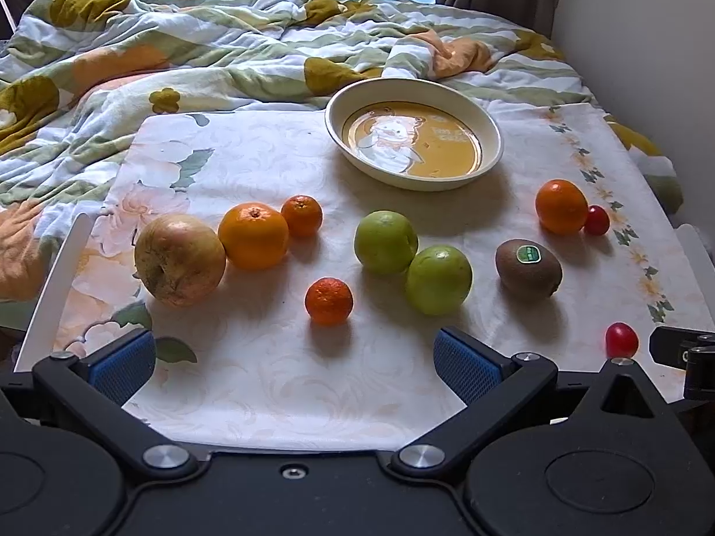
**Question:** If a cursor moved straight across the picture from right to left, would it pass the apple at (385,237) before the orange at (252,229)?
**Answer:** Yes

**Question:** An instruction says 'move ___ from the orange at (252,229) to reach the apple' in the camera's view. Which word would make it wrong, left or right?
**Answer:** Left

